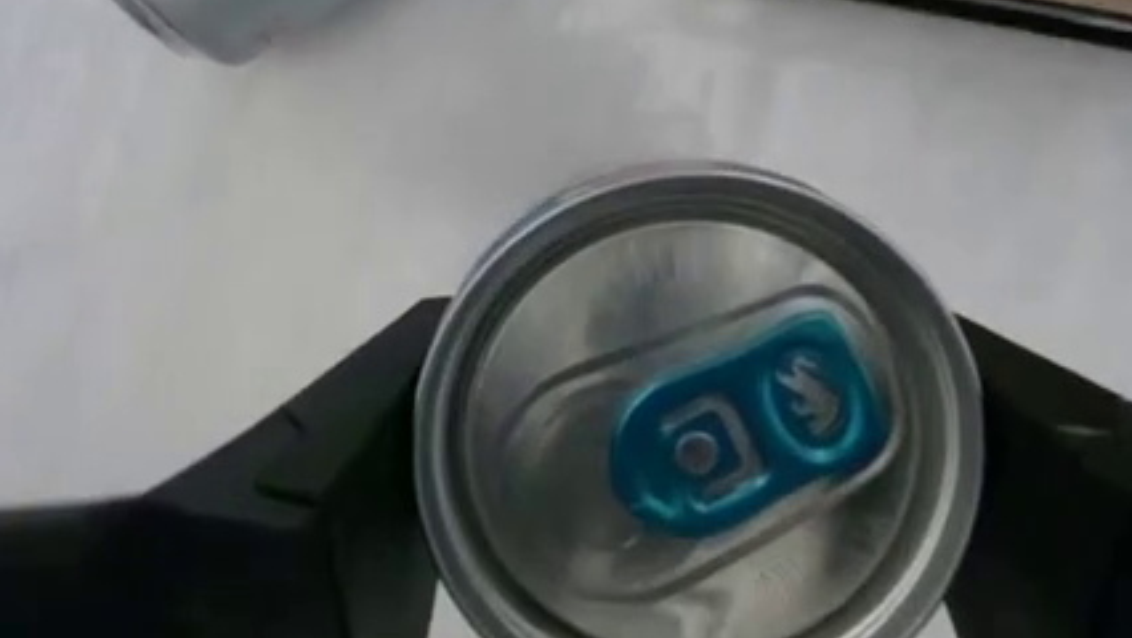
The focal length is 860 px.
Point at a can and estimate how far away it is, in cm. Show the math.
Location: (700, 437)
Endpoints: (415, 424), (979, 424)
Size in pixels = 979 - 415 = 564 px
Actual size ≈ 5.1 cm
Distance = focal length · actual size / size in pixels = 860 · 5.1 / 564 = 7.8 cm
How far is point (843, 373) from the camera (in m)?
0.08
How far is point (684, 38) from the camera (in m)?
0.25
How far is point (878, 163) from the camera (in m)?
0.26
